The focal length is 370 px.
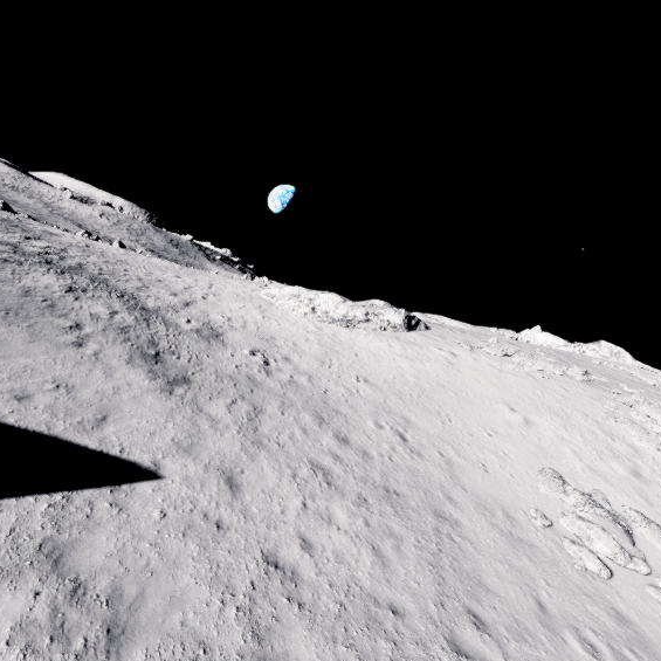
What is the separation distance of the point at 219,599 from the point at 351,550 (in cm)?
349

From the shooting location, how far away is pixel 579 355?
37.0 m

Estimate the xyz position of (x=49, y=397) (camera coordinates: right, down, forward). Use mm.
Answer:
(-7681, 1815, 10349)

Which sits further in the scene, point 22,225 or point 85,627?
point 22,225

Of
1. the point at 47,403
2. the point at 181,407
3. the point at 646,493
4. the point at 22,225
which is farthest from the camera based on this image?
the point at 22,225

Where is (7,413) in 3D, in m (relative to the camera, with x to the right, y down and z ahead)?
(-7.82, 2.00, 9.18)

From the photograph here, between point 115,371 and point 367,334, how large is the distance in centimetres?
2024

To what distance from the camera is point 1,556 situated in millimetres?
6225

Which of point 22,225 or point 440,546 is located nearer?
point 440,546

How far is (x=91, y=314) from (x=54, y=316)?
5.97ft

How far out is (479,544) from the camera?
11.1m

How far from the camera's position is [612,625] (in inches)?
382

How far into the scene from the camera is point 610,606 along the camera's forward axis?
1030 cm

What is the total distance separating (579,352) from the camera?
38.7 m

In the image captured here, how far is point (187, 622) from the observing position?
252 inches

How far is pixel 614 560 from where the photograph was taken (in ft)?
39.1

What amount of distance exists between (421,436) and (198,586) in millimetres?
11289

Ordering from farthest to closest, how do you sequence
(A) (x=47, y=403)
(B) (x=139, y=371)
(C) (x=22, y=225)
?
(C) (x=22, y=225), (B) (x=139, y=371), (A) (x=47, y=403)

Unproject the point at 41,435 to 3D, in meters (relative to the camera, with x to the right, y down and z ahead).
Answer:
(-6.84, 2.48, 8.99)

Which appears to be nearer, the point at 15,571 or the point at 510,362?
the point at 15,571

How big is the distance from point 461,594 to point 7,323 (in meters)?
16.0

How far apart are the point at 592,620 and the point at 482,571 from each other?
2721mm

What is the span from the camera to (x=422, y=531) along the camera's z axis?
10902mm
